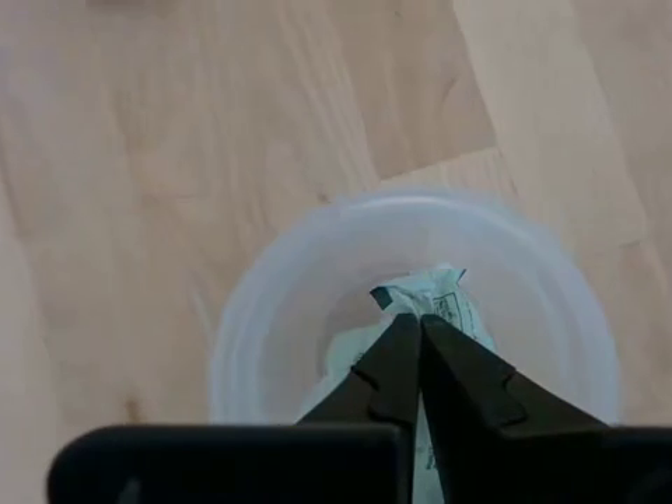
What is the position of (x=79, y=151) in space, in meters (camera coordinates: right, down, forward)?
(-0.102, -0.040, 0.190)

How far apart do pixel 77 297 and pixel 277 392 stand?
0.087m

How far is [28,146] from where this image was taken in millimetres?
192

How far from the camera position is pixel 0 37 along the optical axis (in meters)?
0.198

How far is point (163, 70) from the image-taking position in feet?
0.624

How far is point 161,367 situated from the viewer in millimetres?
179

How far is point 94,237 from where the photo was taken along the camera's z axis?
0.186 meters

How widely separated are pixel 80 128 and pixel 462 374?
7.26 inches

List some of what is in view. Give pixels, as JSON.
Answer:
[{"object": "round clear plastic cup", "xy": [258, 300]}, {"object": "pale green-and-white paper sachet", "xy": [430, 297]}]

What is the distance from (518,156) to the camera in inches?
6.84

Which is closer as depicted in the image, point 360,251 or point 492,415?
point 492,415

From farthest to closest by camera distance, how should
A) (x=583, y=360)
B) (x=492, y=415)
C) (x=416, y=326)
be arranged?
(x=583, y=360) → (x=416, y=326) → (x=492, y=415)

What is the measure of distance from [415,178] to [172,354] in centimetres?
11.6

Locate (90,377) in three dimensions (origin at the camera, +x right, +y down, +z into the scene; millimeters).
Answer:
(-94, 48, 181)

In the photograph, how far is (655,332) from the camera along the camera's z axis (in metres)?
0.163

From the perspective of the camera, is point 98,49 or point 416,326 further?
point 98,49

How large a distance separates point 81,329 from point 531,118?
0.637 feet

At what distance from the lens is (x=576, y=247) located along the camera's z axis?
0.552ft
